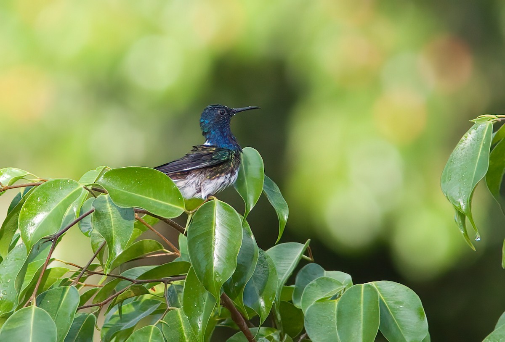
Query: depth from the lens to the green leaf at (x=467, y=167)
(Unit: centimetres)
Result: 54.9 centimetres
